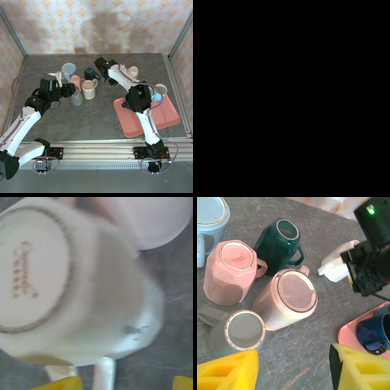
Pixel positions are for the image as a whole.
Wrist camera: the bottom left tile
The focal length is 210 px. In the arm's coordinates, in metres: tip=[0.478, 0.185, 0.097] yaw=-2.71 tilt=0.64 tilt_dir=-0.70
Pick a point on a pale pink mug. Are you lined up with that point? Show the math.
Pale pink mug: pixel (141, 206)
Going straight down, the gripper lands at: (156, 363)
Gap right in the image ~ 0.001 m
Gap up in the image ~ 0.101 m
Image right, in the arm's axes = (cos(yaw), sin(yaw)) = (cos(-2.71), sin(-2.71)) = (-0.908, -0.418)
Image up, in the arm's axes = (-sin(yaw), cos(yaw)) = (0.418, -0.908)
Move = gap right * image right + gap up * image up = 0.001 * (-0.908, -0.418) + 0.101 * (0.418, -0.908) = (0.041, -0.092) m
Goal = tip + move = (0.478, 0.185) + (0.041, -0.092) = (0.519, 0.093) m
Length of the move = sqrt(0.041**2 + (-0.092)**2) = 0.101 m
Lined up (within 0.02 m)? 0.101 >= 0.02, so no
